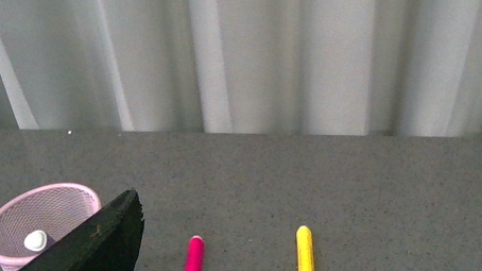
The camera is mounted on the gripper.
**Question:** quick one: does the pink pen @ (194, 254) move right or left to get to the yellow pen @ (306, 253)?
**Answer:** Right.

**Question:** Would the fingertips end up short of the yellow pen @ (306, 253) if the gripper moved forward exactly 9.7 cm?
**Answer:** Yes.

